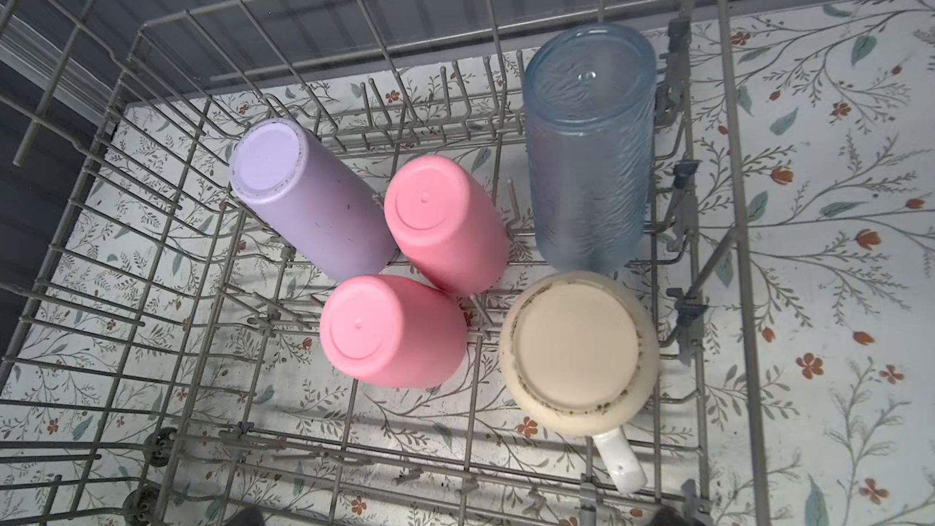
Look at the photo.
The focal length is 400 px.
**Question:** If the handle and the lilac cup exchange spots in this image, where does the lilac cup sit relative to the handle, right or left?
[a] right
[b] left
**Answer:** [a] right

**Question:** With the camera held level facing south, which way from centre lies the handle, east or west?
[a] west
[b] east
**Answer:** [a] west

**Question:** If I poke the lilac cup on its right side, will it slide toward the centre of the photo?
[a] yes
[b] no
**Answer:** [b] no

